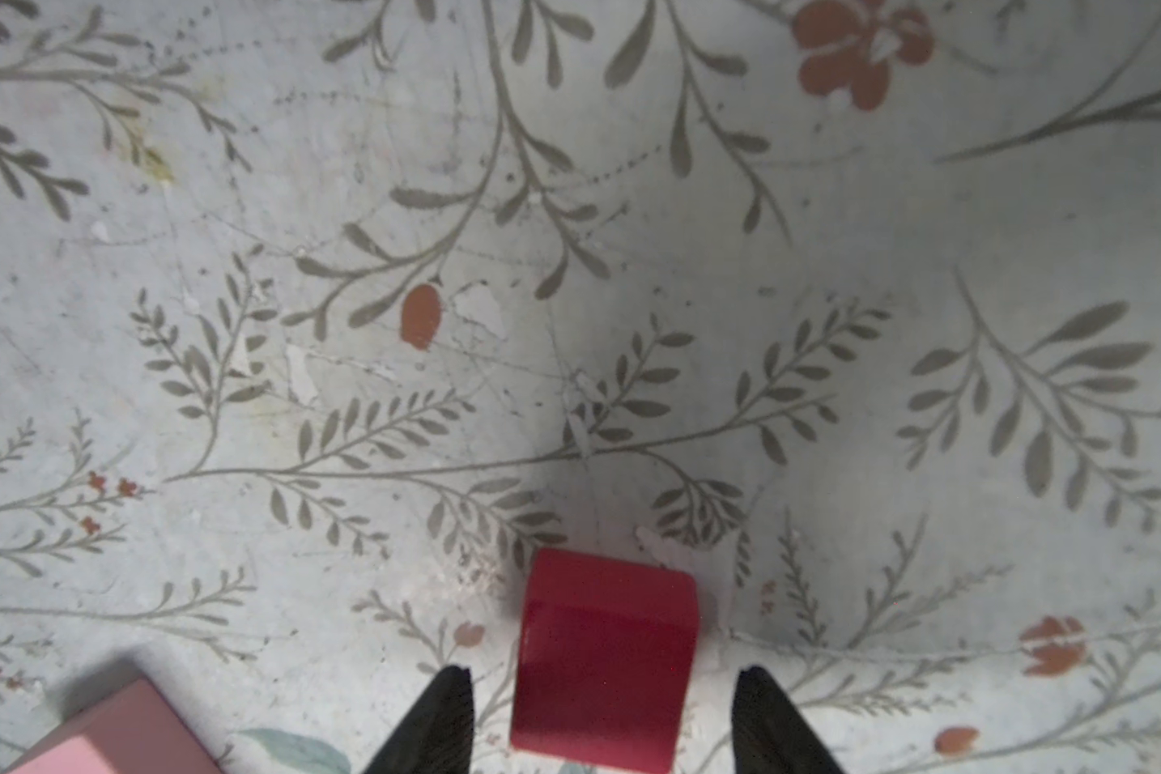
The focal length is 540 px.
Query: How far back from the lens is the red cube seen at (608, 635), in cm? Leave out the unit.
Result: 9.0
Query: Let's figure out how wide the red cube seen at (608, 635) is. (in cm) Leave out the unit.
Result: 2.9
